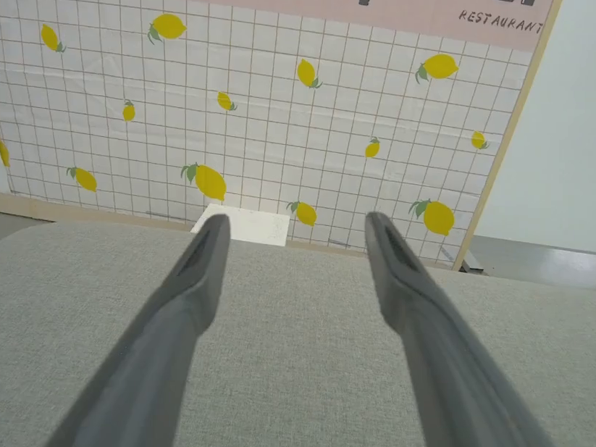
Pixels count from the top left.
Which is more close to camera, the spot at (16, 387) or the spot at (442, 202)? I'd say the spot at (16, 387).
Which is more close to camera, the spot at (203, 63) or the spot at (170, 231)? I'd say the spot at (170, 231).
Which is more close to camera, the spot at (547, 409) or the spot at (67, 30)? I'd say the spot at (547, 409).
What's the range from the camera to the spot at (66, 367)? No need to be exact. It's roughly 24 cm from the lens.
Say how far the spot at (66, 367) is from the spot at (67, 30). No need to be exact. Looks like 80 cm.
